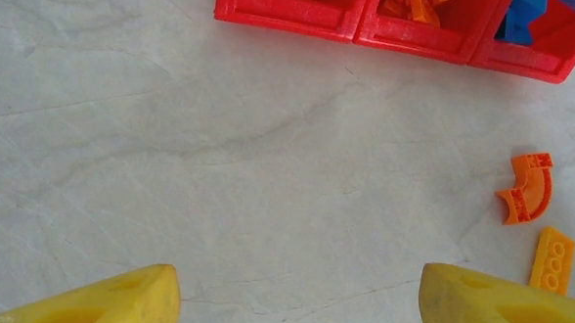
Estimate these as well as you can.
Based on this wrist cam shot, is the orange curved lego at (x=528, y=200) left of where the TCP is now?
No
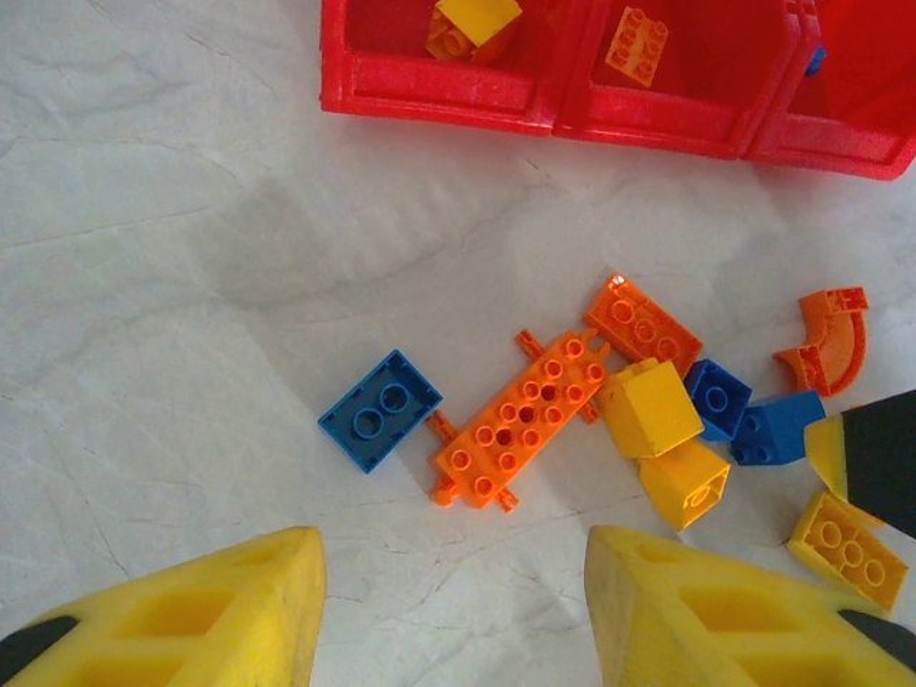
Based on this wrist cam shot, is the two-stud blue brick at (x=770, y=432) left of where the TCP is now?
No
